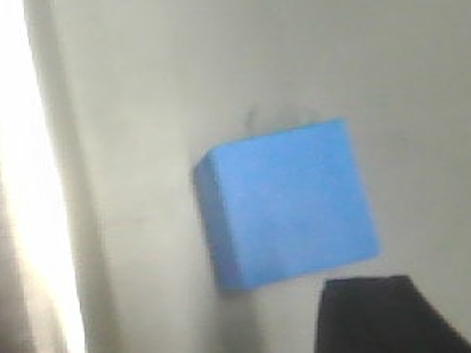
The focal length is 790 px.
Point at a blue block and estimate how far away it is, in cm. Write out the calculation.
Pixel: (283, 202)
Opposite edges: (205, 224), (361, 184)
Size in pixels = sqrt((361 - 205)^2 + (224 - 184)^2) = 161 px
True size: about 4.1 cm
Depth = focal length * true size / size in pixels = 790 * 4.1 / 161 = 20.1 cm
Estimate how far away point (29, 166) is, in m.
0.23
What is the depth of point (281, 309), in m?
0.22
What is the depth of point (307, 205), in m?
0.19
